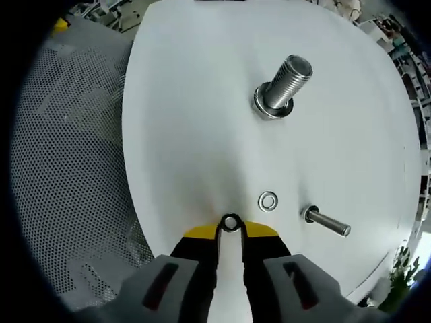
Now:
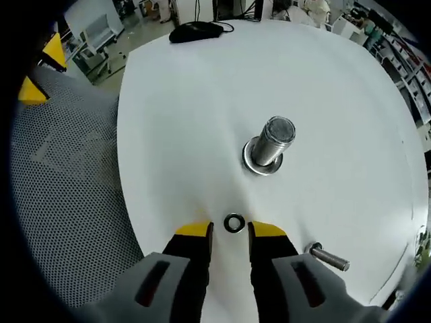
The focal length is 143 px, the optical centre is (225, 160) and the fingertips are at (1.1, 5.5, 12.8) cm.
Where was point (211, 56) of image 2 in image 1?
[231, 14]
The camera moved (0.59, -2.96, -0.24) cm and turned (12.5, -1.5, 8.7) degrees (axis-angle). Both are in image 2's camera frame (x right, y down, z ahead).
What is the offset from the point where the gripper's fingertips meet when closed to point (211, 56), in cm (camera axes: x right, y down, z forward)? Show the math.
In image 1: (231, 14)
Lens distortion: too large to triangulate
Estimated depth ≈ 18.3 cm
Right of the camera ≈ -2.4 cm
Down from the camera ≈ -16.6 cm
Offset = (right, down, depth) − fingertips = (-2.4, -16.6, 18.3) − (1.1, 5.5, 12.8) = (-3.5, -22.1, 5.5) cm
If I closed now, would that point be between the fingertips? no
